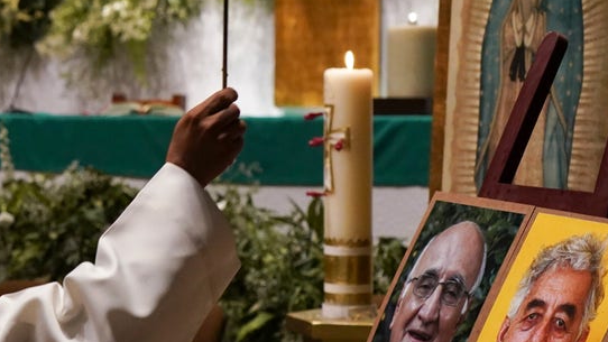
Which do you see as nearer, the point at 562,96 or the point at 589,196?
the point at 589,196

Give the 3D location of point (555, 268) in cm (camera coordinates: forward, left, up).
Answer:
(238, -42, -16)

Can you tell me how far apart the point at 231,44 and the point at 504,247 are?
15.0 feet

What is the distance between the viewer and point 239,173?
5812mm

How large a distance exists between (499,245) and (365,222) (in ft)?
3.30

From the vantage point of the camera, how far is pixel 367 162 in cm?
345

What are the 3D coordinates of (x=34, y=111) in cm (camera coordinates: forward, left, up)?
(766, 148, 33)

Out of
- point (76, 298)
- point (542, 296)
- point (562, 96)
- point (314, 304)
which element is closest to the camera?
point (76, 298)

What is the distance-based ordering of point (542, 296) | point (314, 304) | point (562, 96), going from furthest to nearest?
point (314, 304), point (562, 96), point (542, 296)

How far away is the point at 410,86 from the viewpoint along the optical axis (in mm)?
5573

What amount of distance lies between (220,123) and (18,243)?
4.09 meters

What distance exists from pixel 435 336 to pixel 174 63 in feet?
15.7

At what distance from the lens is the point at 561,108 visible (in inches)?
121

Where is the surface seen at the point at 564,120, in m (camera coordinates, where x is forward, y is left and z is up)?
(3.07, -0.56, 0.11)

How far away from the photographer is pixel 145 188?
1.84 m

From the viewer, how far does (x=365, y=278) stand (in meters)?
3.58

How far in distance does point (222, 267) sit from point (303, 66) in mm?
4841

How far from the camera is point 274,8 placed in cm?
671

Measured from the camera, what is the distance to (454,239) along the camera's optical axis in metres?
2.65

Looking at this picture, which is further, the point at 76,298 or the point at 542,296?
the point at 542,296

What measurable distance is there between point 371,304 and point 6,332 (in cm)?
200

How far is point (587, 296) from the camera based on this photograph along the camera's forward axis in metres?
2.29

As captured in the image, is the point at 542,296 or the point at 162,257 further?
the point at 542,296
